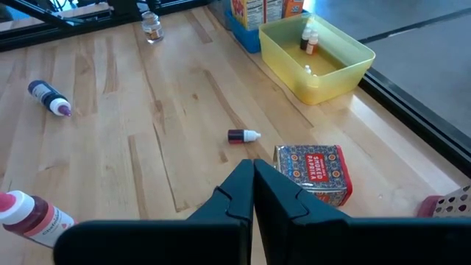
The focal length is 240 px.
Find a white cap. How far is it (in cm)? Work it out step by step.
Location: (18, 210)
Edges: (17, 191), (17, 222)
Span in pixels = 222 − 191 = 31 px
Physical span ≈ 2.8 cm
Depth = focal length × physical span / span in pixels = 240 × 2.8 / 31 = 21.7 cm
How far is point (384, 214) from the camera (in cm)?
28.3
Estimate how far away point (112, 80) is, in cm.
47.9
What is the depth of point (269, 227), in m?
0.081
